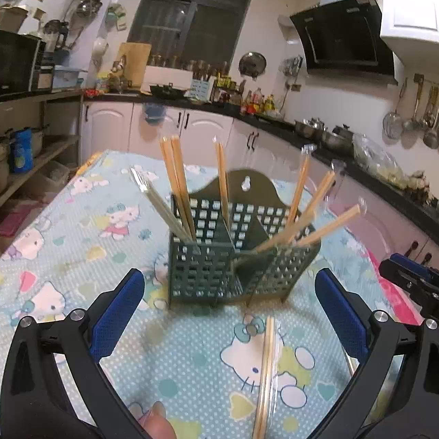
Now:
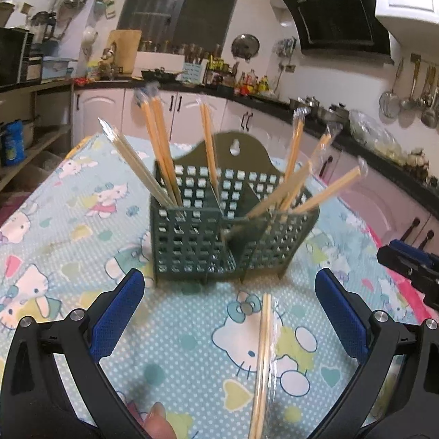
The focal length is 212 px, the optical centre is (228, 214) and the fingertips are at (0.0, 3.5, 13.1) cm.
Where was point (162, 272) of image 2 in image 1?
[175, 296]
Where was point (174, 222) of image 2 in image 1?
[191, 255]
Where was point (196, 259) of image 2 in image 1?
[207, 285]
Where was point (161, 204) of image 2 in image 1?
[176, 234]
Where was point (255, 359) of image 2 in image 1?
[259, 375]
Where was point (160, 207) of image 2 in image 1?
[175, 236]
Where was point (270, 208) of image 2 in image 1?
[276, 243]
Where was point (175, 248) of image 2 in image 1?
[189, 276]
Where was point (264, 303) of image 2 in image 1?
[267, 325]
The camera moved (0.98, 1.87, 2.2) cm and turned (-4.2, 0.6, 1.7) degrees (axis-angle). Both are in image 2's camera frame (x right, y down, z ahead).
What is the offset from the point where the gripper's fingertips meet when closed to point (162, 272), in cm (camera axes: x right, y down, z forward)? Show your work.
In image 1: (175, 296)
Lens distortion: small
With the camera's turn undone = (175, 296) rotated by (4.2, -0.6, -1.7) degrees = (176, 280)
Disparity in x = 176 - 162 = 14 px
Pixels from centre = 176 - 228 = -52 px
Depth = (focal length * move right - pixels from centre * move ahead) / disparity = (212 * 0.98 - (-52) * 2.2) / 14 = (207.76 - (-114.4)) / 14 = 322.16 / 14 = 23.0 cm
Right of the camera ~ -7.6 cm
Down from the camera ~ 6.8 cm
From the fingertips = (right, down, depth) - fingertips = (-7.6, 6.8, 23.0) - (0.0, 3.5, 13.1) = (-7.6, 3.3, 9.9) cm
Would the fingertips close on that exact spot? no
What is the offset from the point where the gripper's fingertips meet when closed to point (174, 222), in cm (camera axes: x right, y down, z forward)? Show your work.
In image 1: (191, 255)
Lens distortion: small
With the camera's turn undone = (191, 255) rotated by (4.2, -0.6, -1.7) degrees = (190, 240)
Disparity in y = 240 - 222 = 18 px
Pixels from centre = 240 - 214 = 26 px
Depth = (focal length * move down - pixels from centre * move ahead) / disparity = (212 * 1.87 - 26 * 2.2) / 18 = (396.44 - 57.2) / 18 = 339.24 / 18 = 18.8 cm
Right of the camera = (x - centre x) * depth / focal length = (174 - 228) * 18.8 / 212 = -4.8 cm
Down from the camera = (y - centre y) * depth / focal length = (222 - 214) * 18.8 / 212 = 0.7 cm
From the fingertips = (right, down, depth) - fingertips = (-4.8, 0.7, 18.8) - (0.0, 3.5, 13.1) = (-4.8, -2.8, 5.7) cm
Would the fingertips close on that exact spot? no
